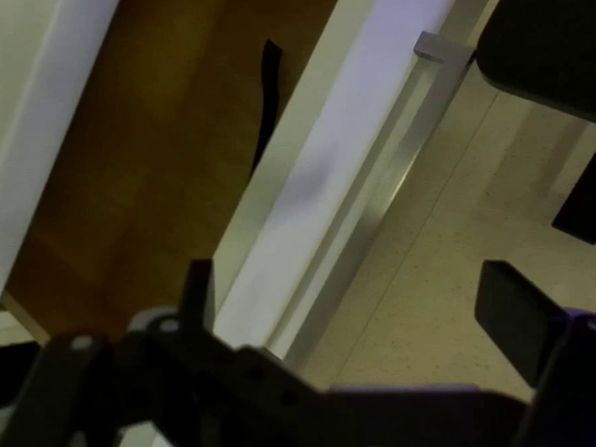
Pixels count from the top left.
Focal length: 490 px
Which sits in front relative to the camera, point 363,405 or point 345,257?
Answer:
Point 363,405
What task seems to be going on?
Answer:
Opening or closing a drawer
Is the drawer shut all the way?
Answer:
No, the drawer is open, showing its brown inside.
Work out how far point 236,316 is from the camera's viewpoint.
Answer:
278 mm
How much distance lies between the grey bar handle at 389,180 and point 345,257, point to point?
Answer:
54 mm
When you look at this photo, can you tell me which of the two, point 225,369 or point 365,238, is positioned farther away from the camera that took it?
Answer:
Point 365,238
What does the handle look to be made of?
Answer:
It looks like it's made of metal.
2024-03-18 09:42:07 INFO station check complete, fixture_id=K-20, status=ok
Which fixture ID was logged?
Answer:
The logged fixture ID is K-20.
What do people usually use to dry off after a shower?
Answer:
A towel
